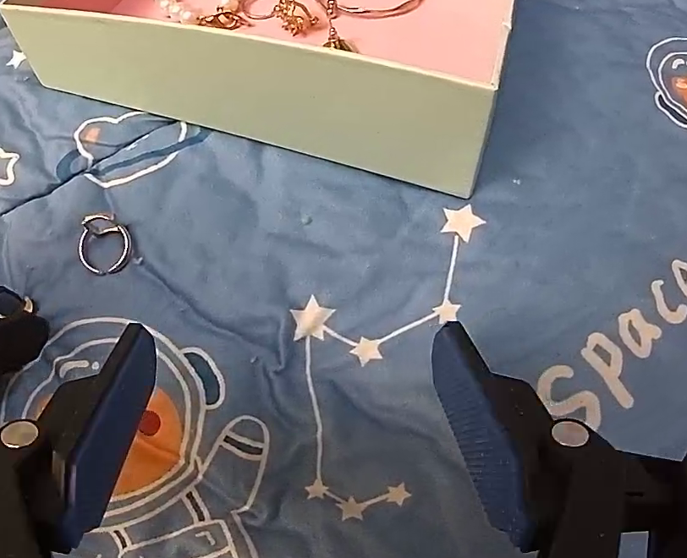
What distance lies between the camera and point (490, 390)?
0.096 m

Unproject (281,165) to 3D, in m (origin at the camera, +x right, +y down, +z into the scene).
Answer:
(-0.021, -0.039, 0.175)

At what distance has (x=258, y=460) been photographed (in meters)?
0.131

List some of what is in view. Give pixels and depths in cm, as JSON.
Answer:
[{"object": "pale green cardboard box", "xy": [268, 89], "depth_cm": 15.2}, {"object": "quilt", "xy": [630, 241], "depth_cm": 15.2}]

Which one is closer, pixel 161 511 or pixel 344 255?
pixel 161 511

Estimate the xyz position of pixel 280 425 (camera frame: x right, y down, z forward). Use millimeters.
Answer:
(-16, 40, 136)

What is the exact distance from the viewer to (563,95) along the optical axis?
182 millimetres

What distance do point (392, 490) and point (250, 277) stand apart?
0.247 ft

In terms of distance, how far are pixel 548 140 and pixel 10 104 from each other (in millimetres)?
230

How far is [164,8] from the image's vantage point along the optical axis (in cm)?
21.3

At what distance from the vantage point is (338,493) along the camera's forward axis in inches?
5.00

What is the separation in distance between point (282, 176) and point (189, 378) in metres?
0.074

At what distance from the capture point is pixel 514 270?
15.2 cm

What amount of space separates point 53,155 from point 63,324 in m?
0.076

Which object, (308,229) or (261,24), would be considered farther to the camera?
(261,24)

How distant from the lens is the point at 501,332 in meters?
0.144

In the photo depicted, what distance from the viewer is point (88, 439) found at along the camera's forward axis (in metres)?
0.077

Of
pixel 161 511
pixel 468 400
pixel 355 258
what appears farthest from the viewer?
pixel 355 258
